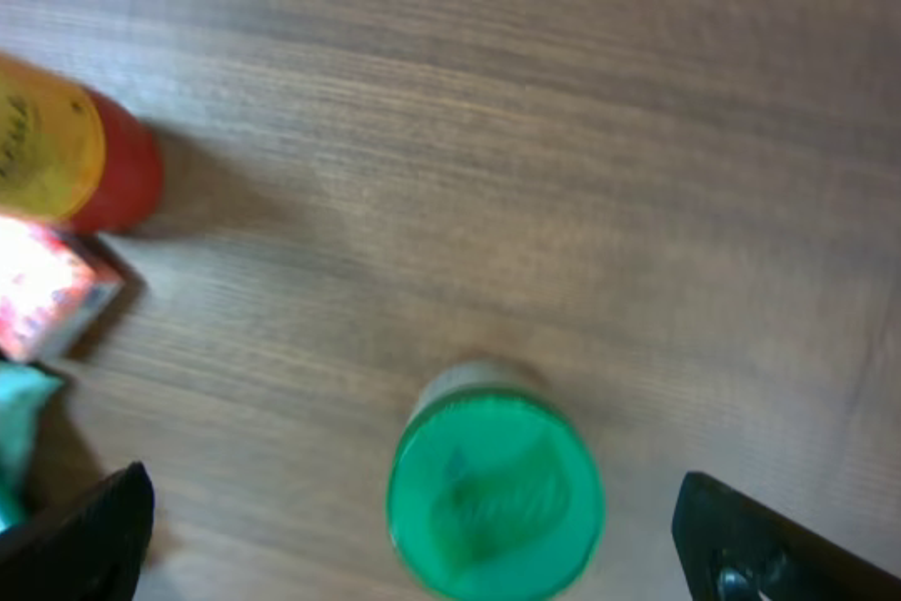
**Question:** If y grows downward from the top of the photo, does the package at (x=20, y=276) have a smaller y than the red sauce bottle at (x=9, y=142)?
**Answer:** no

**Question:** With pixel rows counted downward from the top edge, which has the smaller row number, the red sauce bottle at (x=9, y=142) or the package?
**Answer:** the red sauce bottle

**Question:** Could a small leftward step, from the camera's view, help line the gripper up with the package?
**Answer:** yes

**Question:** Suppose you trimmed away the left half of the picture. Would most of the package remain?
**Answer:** no

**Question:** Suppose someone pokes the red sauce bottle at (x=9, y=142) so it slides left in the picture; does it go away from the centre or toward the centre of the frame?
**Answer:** away from the centre

